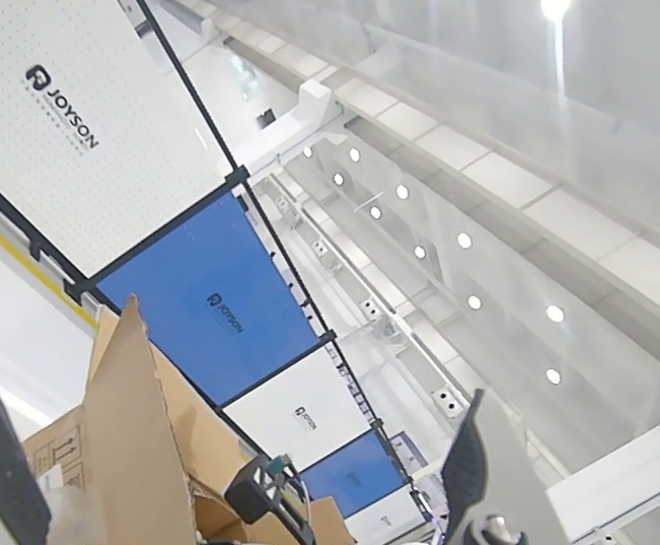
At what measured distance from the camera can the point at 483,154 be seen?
21.037 ft

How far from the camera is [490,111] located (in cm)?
607.3

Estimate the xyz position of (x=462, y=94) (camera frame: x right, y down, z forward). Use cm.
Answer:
(145.1, -196.3, 629.7)

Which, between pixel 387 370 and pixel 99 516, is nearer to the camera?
pixel 99 516

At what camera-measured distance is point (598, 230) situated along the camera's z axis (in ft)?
17.764

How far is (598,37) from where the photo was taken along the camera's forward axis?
15.542 ft

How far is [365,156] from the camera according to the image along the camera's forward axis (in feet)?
25.801

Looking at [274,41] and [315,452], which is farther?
[274,41]

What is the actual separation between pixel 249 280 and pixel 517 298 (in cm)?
448.3

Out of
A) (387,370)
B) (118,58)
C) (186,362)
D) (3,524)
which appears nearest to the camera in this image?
(3,524)

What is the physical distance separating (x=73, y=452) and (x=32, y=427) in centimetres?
24.8

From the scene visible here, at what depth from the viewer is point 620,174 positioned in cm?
513.2

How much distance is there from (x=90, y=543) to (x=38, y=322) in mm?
2100

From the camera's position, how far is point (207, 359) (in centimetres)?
319.3

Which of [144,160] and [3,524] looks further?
[144,160]

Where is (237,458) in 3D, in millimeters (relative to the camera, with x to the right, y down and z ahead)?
(-121, 253, 628)

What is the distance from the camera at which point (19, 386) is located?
158.7 centimetres

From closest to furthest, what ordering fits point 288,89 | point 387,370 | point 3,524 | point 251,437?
point 3,524
point 251,437
point 387,370
point 288,89

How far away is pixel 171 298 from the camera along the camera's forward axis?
111.12 inches

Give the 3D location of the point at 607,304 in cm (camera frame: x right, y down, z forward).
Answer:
(284.4, 37.1, 559.3)

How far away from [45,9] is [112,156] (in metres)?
0.620

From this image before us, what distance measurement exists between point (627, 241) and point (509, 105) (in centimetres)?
183.0

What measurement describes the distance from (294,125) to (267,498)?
7.414 m
